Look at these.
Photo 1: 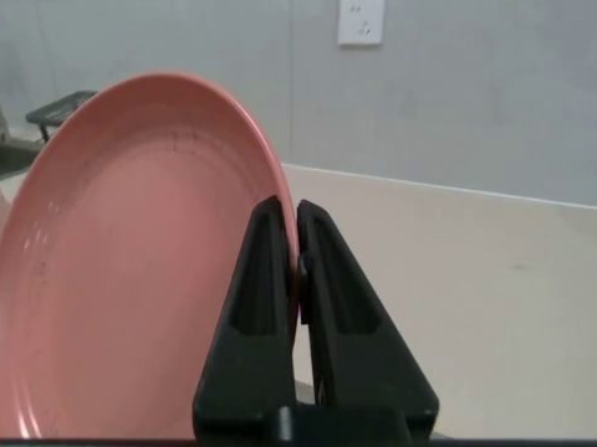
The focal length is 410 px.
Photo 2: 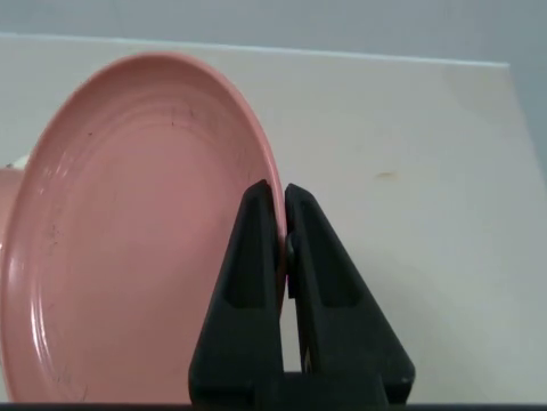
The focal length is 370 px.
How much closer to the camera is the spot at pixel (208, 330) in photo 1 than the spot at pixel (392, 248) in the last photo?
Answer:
19.0 cm.
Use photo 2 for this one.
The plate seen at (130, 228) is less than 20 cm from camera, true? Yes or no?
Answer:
Yes.
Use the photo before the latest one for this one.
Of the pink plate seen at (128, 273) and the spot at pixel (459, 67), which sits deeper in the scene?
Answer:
The spot at pixel (459, 67).
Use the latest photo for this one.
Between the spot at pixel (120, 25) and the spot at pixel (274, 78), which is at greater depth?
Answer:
The spot at pixel (120, 25).
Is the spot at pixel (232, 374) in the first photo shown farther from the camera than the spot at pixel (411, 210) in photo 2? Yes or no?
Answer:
No.
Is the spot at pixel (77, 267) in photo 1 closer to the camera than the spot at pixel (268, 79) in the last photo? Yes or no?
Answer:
Yes.
